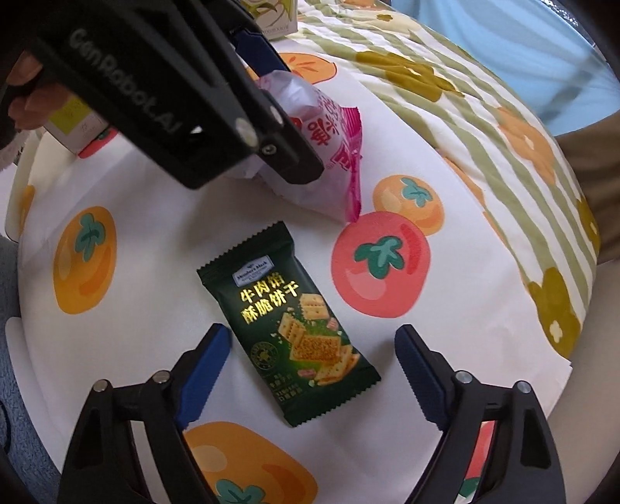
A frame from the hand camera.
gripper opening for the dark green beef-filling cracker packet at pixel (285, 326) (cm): 4.6
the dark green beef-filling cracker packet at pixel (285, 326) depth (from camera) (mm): 108
